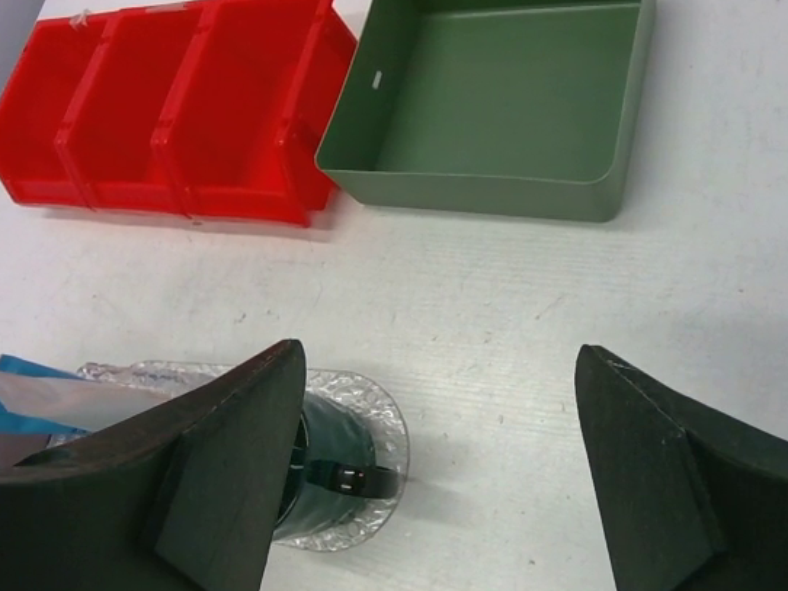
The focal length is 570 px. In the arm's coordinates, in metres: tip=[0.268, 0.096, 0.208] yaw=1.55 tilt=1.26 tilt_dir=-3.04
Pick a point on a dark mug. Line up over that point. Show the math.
Dark mug: pixel (333, 474)
Where the gripper would land: (575, 439)
Gap right in the picture ≈ -0.116 m
Gap up in the picture ≈ -0.021 m
Picture right, in the arm's axes = (cos(yaw), sin(yaw)) = (cos(1.55), sin(1.55)) = (0.021, 1.000)
Picture up, in the arm's axes = (-sin(yaw), cos(yaw)) = (-1.000, 0.021)
Move = gap right · picture right + gap up · picture up = -0.116 · (0.021, 1.000) + (-0.021) · (-1.000, 0.021) = (0.019, -0.116) m
Goal = tip + move = (0.268, 0.096) + (0.019, -0.116) = (0.287, -0.020) m
Distance to move = √(0.019² + (-0.116)²) = 0.118 m
Lined up before the move (within 0.02 m)? 0.118 ≥ 0.02, so no
